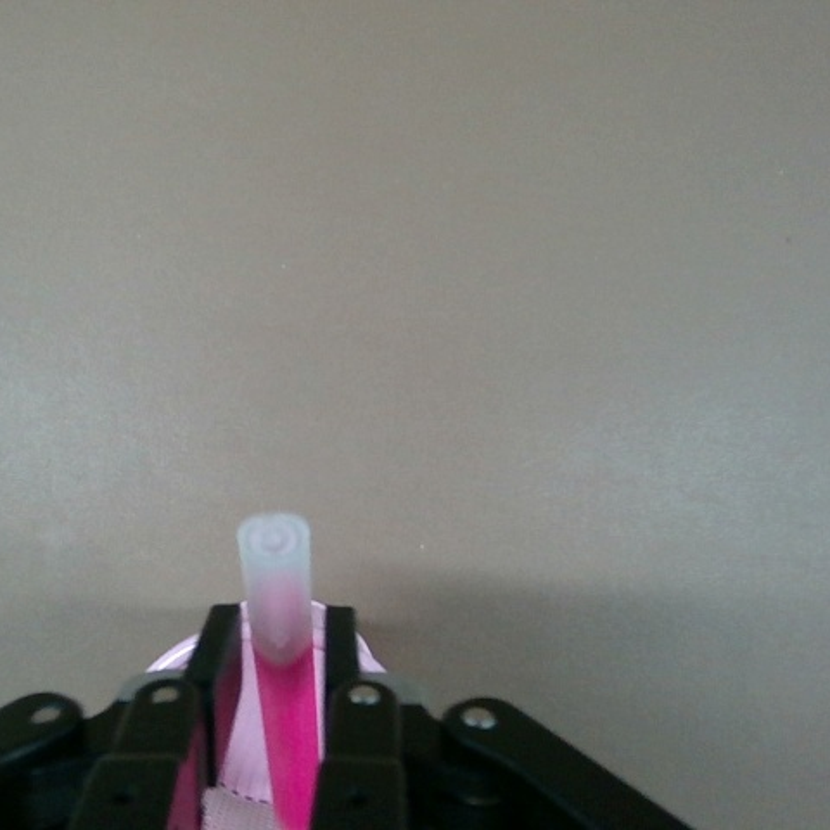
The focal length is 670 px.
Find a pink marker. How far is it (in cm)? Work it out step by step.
Location: (274, 540)
Endpoints: (258, 673), (313, 670)
Size in pixels = √((313 − 258)² + (673 − 670)²) = 55 px
Actual size ≈ 1.3 cm
Distance = focal length × actual size ÷ size in pixels = 670 × 1.3 ÷ 55 = 15.8 cm
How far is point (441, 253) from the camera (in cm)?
30.3
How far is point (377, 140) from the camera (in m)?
0.31
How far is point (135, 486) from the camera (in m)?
0.28
